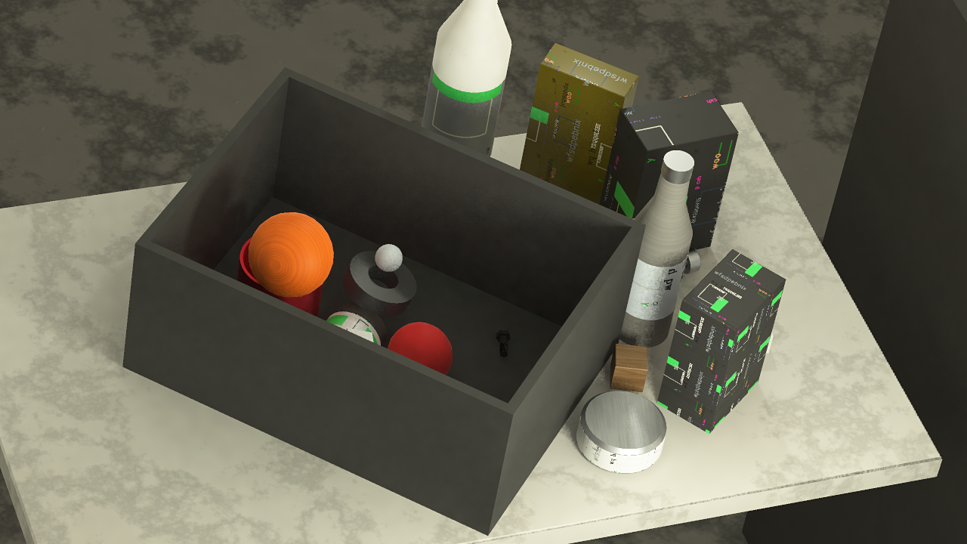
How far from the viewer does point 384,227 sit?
3.89 metres

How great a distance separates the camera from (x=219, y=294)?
3613mm

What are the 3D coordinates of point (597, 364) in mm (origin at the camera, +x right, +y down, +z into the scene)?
(112, 92, 3798)

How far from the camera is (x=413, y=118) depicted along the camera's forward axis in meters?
5.18

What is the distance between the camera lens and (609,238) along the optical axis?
3755 millimetres

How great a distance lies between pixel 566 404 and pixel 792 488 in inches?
9.36

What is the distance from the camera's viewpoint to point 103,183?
197.32 inches

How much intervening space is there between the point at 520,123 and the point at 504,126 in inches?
0.93

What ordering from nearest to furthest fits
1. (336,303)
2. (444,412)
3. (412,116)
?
(444,412) < (336,303) < (412,116)

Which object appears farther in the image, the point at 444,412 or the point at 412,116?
the point at 412,116

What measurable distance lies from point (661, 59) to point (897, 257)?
3.899ft

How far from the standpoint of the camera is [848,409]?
3836mm

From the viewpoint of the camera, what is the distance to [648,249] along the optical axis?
12.354 feet

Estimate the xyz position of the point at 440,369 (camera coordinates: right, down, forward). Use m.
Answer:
(-0.042, 0.094, 3.738)

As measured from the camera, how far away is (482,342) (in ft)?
12.56

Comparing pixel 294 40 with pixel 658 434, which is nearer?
pixel 658 434

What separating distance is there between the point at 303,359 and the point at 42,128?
5.037 feet

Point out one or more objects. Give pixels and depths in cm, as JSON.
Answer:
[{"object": "ball", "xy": [388, 258], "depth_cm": 376.0}, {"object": "box", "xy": [575, 120], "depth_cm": 390.0}]
